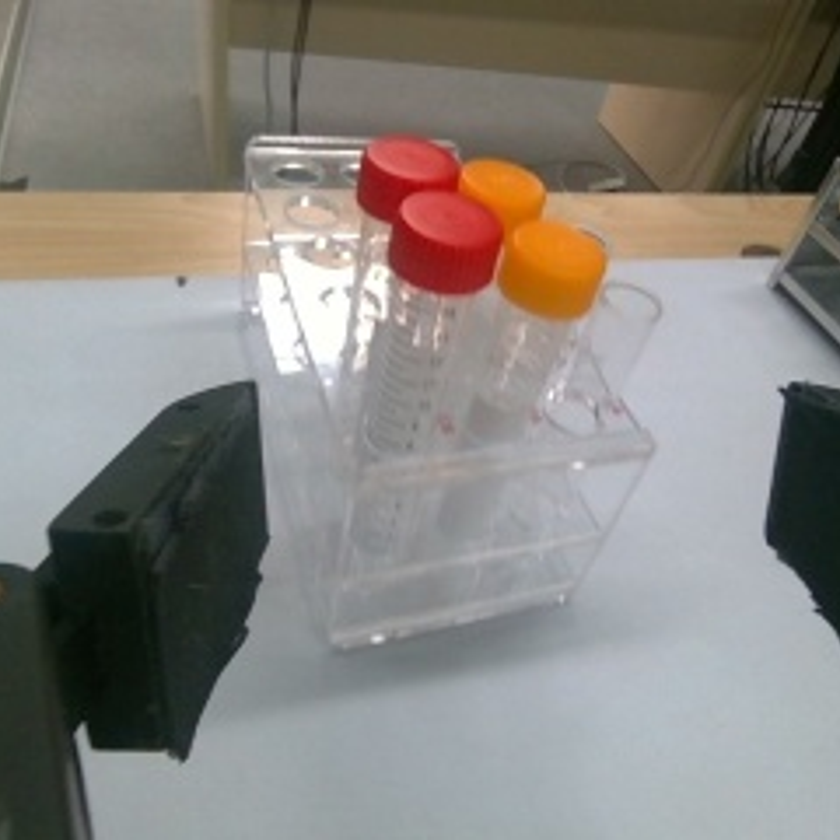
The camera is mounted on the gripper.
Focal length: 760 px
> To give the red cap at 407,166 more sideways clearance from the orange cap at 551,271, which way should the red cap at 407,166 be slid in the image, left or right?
left
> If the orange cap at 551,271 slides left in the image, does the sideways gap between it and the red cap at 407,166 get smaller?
yes
